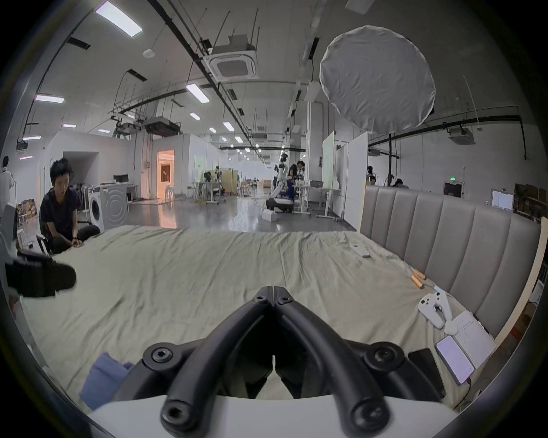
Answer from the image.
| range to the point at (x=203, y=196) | 622.1 centimeters |
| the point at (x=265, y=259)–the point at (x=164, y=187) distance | 777.4 centimeters |
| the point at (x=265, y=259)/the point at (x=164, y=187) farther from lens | The point at (x=164, y=187) |
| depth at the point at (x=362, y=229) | 104.2 centimeters |
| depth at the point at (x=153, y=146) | 581.7 centimeters |
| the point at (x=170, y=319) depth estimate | 30.8 centimeters |
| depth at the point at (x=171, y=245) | 74.8 centimeters |
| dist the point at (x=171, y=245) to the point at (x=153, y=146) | 810.2 centimeters |
